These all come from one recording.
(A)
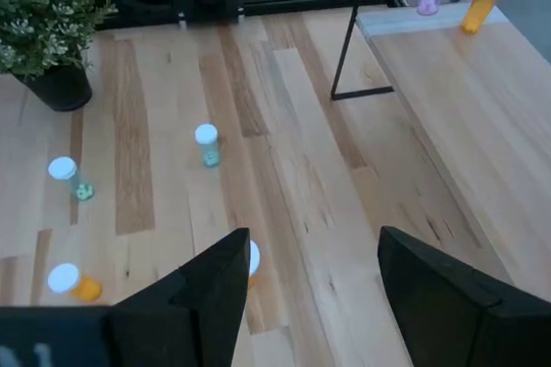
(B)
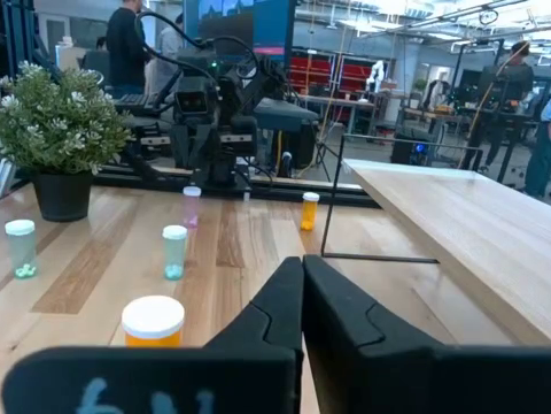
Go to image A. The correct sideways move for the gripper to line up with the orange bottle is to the right.
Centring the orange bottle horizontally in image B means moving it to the right.
